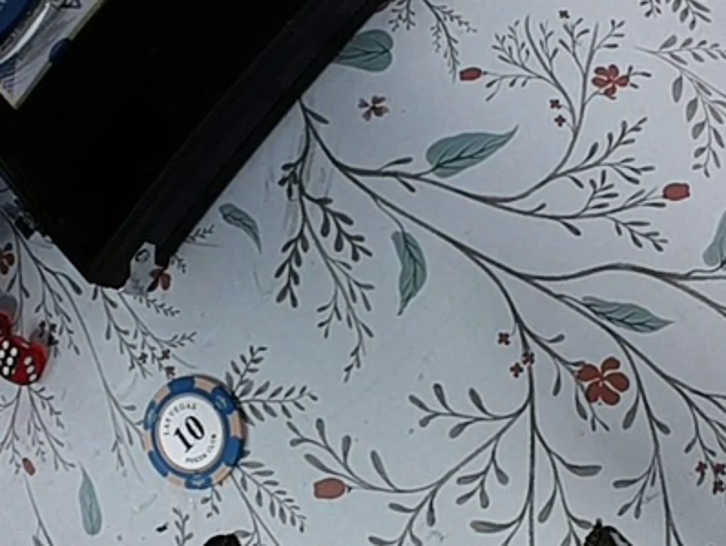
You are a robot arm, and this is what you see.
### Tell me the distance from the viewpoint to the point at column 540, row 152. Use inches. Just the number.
8.0

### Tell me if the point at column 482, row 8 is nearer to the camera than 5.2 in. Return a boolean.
False

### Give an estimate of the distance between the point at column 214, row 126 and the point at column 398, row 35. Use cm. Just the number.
8.1

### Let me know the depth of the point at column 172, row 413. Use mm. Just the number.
212

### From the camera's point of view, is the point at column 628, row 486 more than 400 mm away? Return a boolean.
False

